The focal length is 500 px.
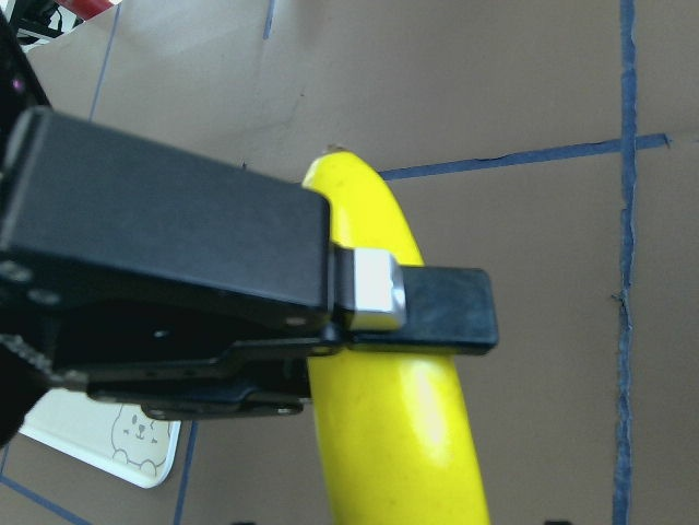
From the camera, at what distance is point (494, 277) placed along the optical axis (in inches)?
15.27

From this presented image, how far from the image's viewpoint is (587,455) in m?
0.324

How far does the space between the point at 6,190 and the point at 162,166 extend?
2.5 centimetres

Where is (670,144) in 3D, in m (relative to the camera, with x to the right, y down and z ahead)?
(0.216, -0.078, 0.341)

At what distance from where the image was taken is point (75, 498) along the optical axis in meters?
0.613

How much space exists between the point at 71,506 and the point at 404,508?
0.663 metres

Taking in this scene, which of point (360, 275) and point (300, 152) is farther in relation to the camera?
point (300, 152)

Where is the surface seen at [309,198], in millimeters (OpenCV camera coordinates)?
(-9, -13, 108)

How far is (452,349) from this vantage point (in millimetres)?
122

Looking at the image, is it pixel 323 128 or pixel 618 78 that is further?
pixel 323 128

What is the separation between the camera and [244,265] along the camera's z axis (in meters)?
0.096

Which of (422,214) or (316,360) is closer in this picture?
(316,360)

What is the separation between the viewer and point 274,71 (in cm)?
60.1

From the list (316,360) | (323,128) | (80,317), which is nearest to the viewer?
(80,317)

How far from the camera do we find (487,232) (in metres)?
0.400

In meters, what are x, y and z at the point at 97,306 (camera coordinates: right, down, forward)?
(-0.052, 0.009, 0.103)

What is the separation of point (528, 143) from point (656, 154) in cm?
9.0

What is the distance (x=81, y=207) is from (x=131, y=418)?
0.578 metres

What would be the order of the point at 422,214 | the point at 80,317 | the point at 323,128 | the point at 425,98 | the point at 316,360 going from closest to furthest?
the point at 80,317, the point at 316,360, the point at 422,214, the point at 425,98, the point at 323,128

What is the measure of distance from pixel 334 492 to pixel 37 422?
29.22 inches

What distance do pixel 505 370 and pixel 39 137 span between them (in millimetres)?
340

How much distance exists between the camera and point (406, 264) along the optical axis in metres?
0.135

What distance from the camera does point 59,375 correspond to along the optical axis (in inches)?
4.57
